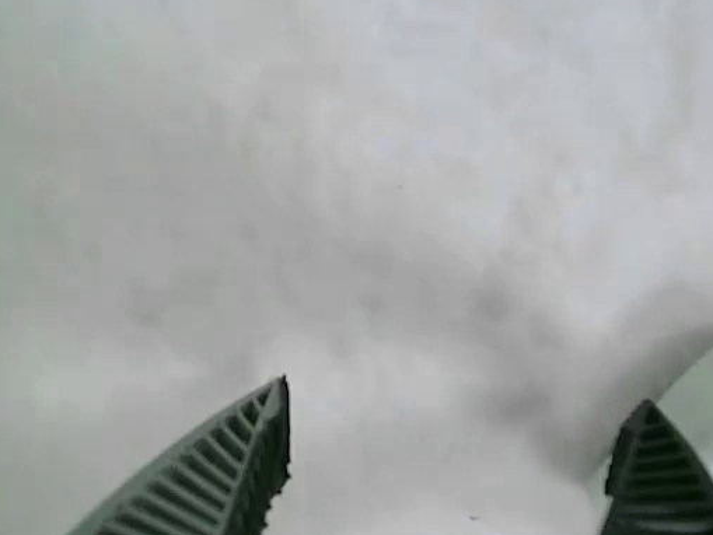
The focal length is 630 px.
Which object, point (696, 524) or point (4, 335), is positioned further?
point (4, 335)

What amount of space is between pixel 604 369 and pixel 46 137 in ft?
0.388

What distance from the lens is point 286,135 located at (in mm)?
116

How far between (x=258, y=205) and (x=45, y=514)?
0.295ft

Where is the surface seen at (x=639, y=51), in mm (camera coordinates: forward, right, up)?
(113, 49, 37)

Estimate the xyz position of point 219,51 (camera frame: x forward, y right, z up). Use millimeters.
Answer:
(112, -24, 38)

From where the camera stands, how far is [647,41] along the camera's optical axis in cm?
11.2

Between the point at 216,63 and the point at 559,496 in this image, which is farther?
the point at 559,496

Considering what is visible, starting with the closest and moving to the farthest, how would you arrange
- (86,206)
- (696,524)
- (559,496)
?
(696,524) < (86,206) < (559,496)

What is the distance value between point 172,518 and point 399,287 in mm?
61

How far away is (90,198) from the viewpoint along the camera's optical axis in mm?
119

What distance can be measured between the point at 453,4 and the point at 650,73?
0.120 feet

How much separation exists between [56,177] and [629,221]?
10.8 centimetres

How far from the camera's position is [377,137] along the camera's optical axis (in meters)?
0.117

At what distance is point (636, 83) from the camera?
0.115 m

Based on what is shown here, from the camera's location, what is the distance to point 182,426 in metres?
0.136

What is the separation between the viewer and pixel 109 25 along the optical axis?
0.110m

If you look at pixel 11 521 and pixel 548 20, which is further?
pixel 11 521

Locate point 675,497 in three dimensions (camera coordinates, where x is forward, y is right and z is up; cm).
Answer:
(10.5, 5.2, -3.8)

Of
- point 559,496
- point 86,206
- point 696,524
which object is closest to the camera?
point 696,524

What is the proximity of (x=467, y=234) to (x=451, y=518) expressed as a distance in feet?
0.219

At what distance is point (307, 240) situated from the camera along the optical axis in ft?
0.403

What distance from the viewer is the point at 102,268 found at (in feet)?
0.407
